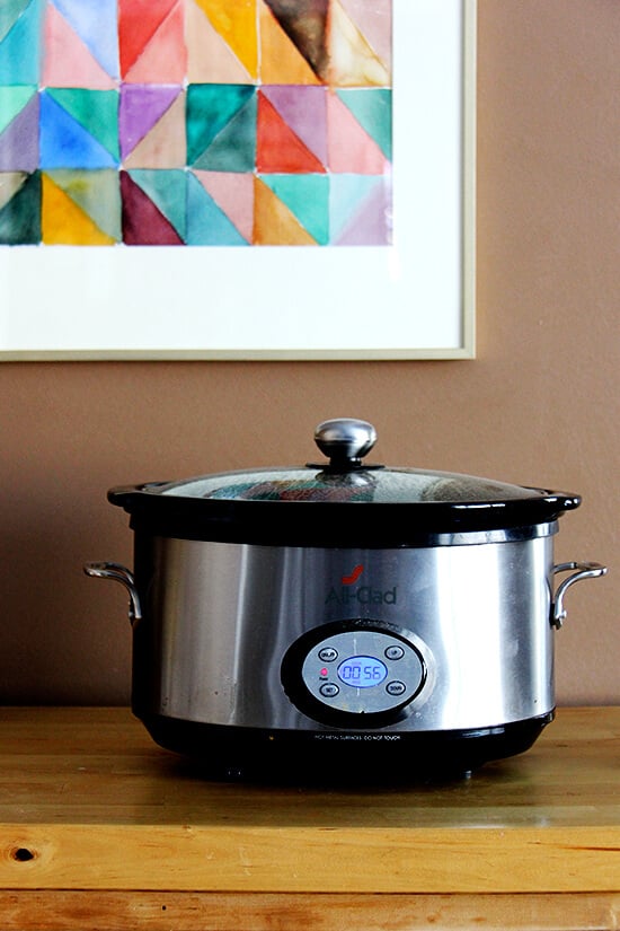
the stainless steel slow cooker at pixel (x=343, y=617) width, estimated - 1.3 feet
length of the glass lid at pixel (x=346, y=479) - 1.1 feet
distance from camera to the glass lid at pixel (x=346, y=479) - 4.7 feet
